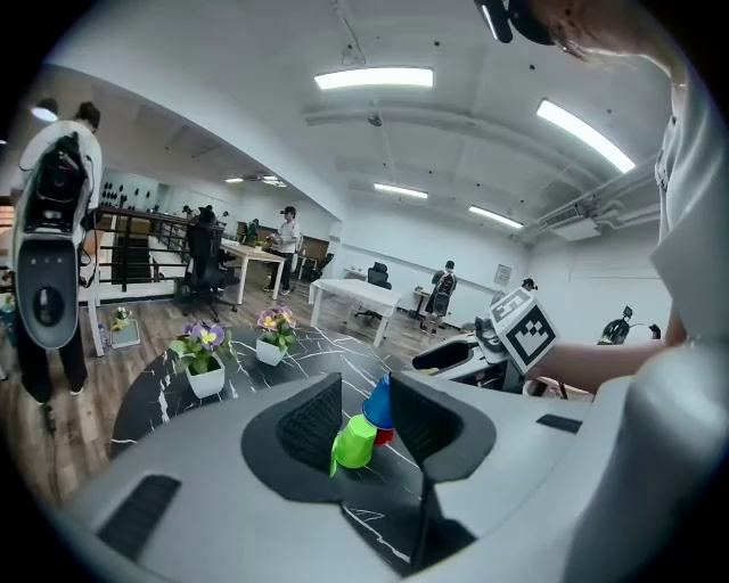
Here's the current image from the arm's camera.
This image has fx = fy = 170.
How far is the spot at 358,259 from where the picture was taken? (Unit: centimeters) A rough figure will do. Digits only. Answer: 496
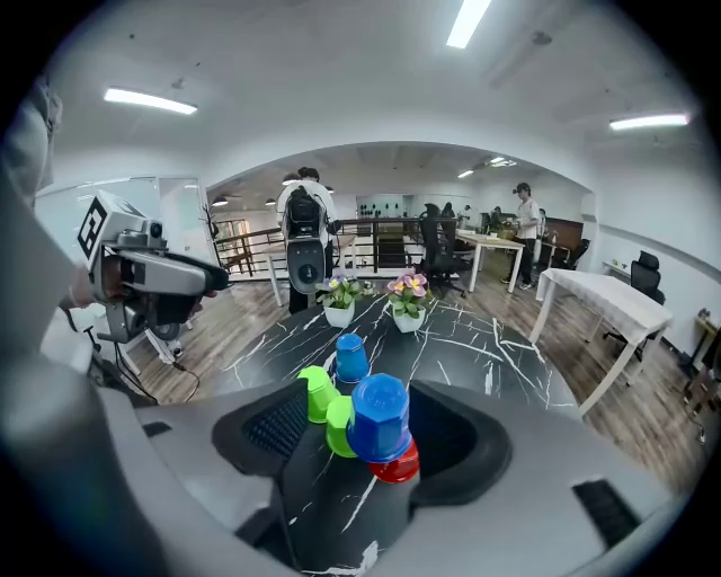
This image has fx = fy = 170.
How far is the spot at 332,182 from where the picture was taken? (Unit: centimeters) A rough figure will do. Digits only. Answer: 403
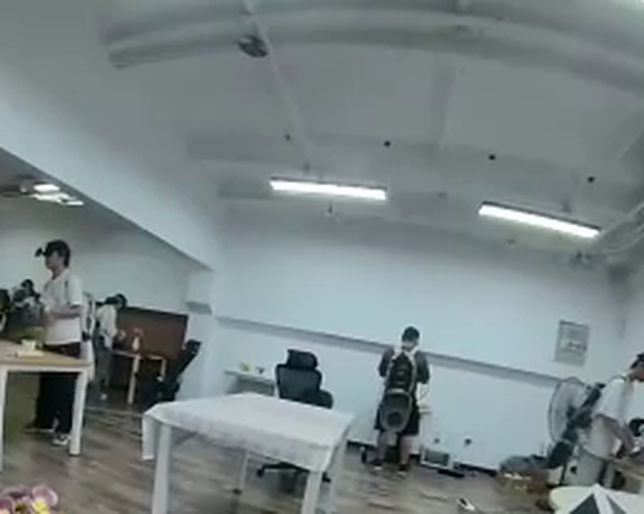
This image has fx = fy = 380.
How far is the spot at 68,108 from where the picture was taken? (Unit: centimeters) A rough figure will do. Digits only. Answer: 272
